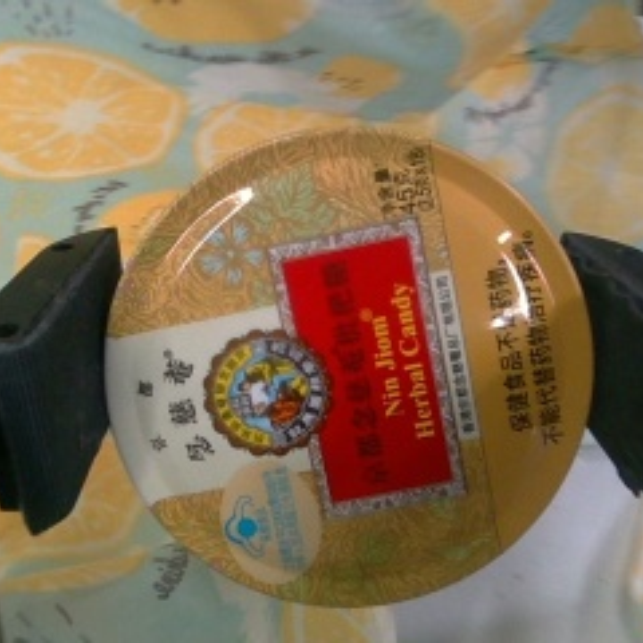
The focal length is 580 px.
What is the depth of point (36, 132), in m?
0.22
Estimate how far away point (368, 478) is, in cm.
9.3
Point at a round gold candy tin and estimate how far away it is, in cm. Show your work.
Pixel: (349, 341)
Opposite edges: (108, 367), (590, 367)
Apparent size = 590 - 108 = 482 px
Actual size ≈ 7.7 cm
Distance = focal length * actual size / apparent size = 580 * 7.7 / 482 = 9.3 cm
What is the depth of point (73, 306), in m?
0.09
